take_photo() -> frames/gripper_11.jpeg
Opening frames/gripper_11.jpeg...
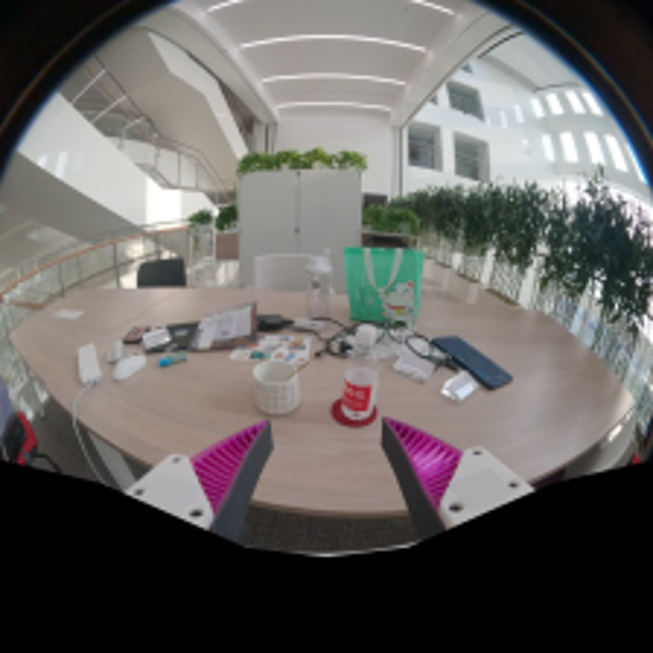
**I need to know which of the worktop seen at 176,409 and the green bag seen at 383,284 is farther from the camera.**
The green bag

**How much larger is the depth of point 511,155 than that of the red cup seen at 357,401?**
2.97 meters

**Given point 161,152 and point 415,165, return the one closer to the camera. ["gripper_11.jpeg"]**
Point 161,152

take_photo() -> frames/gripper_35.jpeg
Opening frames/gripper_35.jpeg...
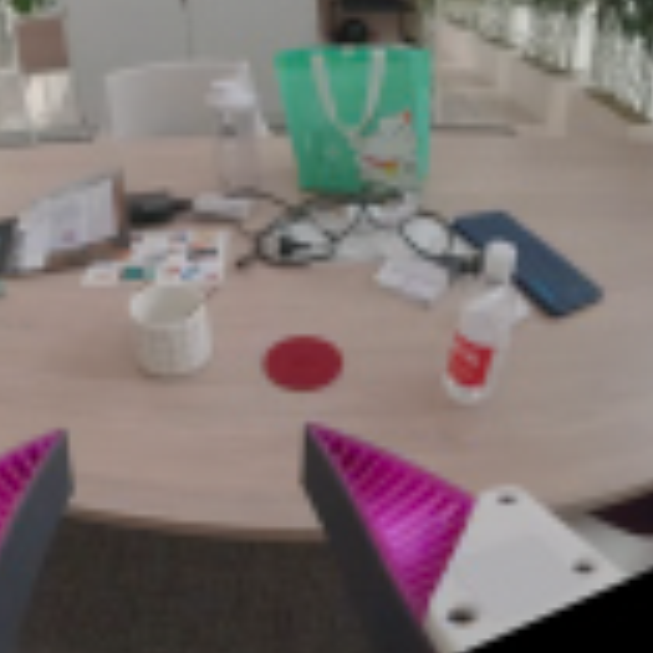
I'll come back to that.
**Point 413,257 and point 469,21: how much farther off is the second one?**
3.34 meters

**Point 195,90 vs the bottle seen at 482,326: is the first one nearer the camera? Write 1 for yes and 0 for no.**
0

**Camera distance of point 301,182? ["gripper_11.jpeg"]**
2.66 meters

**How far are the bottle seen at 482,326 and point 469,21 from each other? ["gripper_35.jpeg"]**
4.60 meters

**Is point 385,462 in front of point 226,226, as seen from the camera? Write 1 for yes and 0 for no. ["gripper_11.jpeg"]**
1

